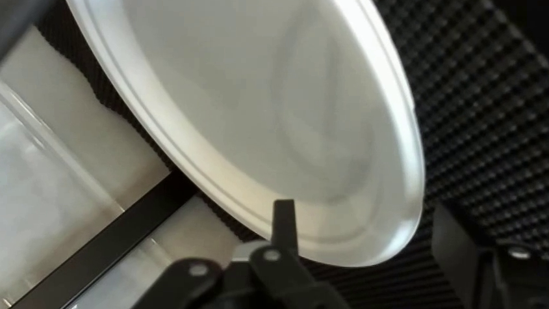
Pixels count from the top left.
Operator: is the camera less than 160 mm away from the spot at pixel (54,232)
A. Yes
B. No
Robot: B. No
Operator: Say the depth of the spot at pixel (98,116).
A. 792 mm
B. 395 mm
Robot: B. 395 mm
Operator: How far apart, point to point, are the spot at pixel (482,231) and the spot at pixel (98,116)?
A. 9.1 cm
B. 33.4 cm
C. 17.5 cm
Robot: B. 33.4 cm
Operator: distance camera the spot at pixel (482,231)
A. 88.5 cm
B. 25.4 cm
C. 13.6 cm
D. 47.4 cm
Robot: C. 13.6 cm
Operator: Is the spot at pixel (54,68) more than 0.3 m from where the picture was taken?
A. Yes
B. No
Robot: A. Yes
